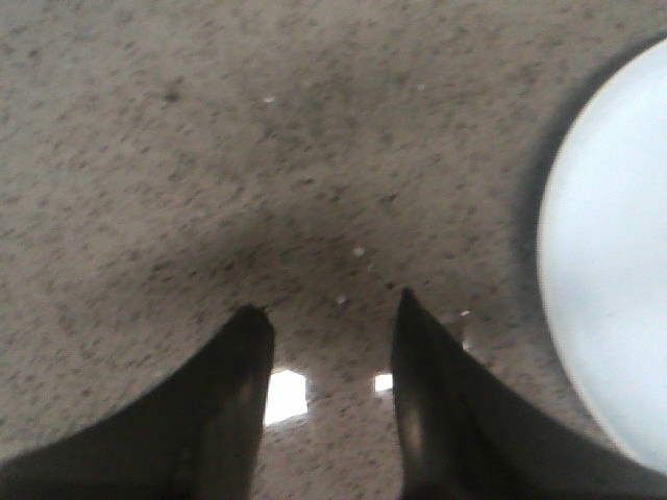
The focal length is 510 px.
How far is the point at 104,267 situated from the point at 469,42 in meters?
0.167

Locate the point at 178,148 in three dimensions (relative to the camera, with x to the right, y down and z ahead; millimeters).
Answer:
(-61, -31, 201)

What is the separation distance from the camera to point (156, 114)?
7.97 inches

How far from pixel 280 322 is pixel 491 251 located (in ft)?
0.279

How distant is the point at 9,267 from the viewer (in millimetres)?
199

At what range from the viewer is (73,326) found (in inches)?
7.77

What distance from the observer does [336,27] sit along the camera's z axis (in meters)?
0.203

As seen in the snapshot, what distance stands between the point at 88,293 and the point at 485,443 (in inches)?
6.82

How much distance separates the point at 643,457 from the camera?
17.3 centimetres

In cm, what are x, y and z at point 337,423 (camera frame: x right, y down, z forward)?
(0.1, 7.4, 19.3)

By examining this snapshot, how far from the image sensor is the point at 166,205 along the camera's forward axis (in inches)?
7.86

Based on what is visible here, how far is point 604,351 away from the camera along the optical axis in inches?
7.28

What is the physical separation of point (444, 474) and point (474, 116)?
0.150 meters

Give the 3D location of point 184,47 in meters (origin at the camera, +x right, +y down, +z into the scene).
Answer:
(-0.059, -0.071, 0.204)

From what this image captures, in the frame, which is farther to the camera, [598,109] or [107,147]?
[107,147]

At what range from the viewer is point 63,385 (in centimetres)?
19.6

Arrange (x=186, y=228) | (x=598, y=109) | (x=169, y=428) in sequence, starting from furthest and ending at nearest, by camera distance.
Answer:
(x=186, y=228) → (x=598, y=109) → (x=169, y=428)

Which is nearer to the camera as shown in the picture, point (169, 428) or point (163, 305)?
point (169, 428)

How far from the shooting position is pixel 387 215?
198mm

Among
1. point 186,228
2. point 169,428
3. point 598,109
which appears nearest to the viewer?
point 169,428

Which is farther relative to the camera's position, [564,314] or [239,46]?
[239,46]

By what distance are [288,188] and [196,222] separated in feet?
0.125

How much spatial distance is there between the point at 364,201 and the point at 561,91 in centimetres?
8.7
